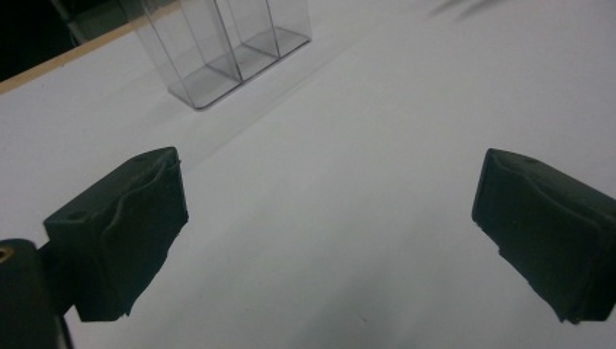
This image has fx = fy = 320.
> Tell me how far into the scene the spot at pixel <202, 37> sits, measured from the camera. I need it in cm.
21.3 cm
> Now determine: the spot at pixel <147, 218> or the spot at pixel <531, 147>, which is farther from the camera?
the spot at pixel <531, 147>
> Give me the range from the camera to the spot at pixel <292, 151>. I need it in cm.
19.7 cm
